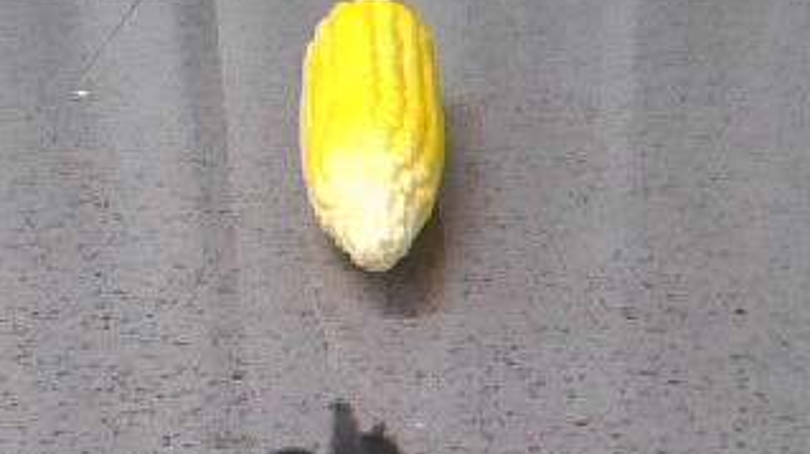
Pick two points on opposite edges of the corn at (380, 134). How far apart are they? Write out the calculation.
Real span ~ 4.5 cm
Endpoints: (300, 134), (445, 134)
Apparent span = 445 - 300 = 145 px
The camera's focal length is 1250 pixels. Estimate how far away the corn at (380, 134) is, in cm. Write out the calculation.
Depth = focal length * real span / apparent span = 1250 * 4.5 / 145 = 38.8 cm
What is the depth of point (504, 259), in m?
0.375
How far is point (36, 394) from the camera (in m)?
0.319
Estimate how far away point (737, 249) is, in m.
0.374
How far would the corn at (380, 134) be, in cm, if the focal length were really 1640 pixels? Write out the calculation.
Depth = focal length * real span / apparent span = 1640 * 4.5 / 145 = 50.9 cm
